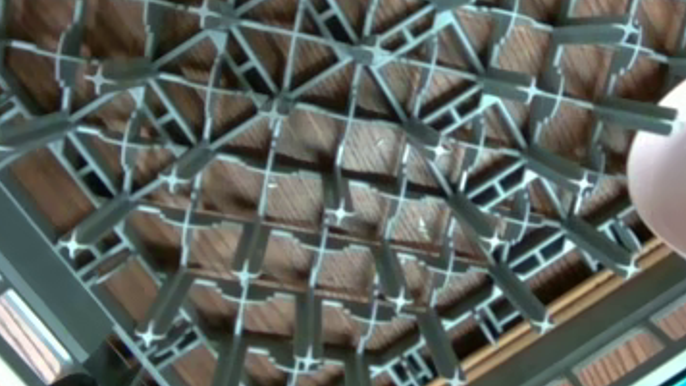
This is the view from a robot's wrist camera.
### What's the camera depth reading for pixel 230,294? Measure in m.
approx. 0.372 metres

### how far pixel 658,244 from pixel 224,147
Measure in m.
approx. 0.266 metres

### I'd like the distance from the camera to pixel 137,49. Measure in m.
approx. 0.354 metres

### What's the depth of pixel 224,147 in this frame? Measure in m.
approx. 0.360 metres

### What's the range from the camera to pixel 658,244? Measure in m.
approx. 0.367 metres

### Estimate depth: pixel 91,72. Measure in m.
approx. 0.343 metres

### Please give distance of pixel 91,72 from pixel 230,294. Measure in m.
approx. 0.142 metres

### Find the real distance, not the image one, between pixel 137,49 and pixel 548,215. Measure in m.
approx. 0.255 metres

